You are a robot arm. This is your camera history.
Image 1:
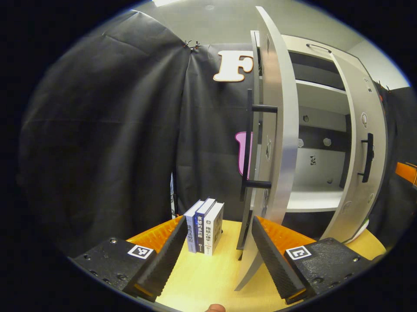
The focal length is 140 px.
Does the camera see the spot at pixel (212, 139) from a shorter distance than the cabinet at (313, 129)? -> No
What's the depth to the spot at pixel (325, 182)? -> Roughly 50.4 centimeters
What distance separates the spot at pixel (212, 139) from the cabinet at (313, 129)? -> Roughly 53.1 centimeters
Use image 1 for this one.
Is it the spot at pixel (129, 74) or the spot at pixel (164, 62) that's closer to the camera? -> The spot at pixel (129, 74)
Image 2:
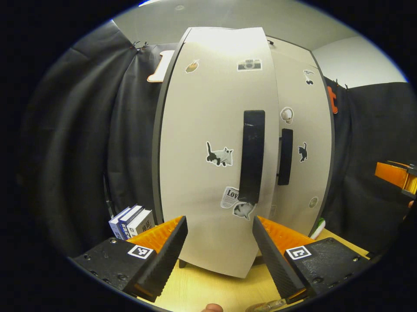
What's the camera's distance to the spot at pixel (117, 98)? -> Roughly 59.2 centimeters
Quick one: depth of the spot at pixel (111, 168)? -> Roughly 60.1 centimeters
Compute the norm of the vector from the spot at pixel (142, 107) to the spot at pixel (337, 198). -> Roughly 152.9 centimeters
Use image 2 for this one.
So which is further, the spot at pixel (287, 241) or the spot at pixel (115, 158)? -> The spot at pixel (115, 158)
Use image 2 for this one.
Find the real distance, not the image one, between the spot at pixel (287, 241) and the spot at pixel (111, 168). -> Roughly 77.7 centimeters
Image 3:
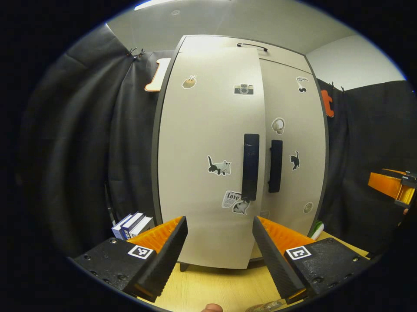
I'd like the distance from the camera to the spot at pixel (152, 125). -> Roughly 68.3 centimeters
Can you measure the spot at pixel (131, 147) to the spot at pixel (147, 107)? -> Roughly 26.6 centimeters
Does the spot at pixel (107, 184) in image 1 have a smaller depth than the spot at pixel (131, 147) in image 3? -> Yes
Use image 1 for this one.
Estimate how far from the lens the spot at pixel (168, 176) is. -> Roughly 69.2 centimeters
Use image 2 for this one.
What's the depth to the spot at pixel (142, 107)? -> Roughly 65.3 centimeters
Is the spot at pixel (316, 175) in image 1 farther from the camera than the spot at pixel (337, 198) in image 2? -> No
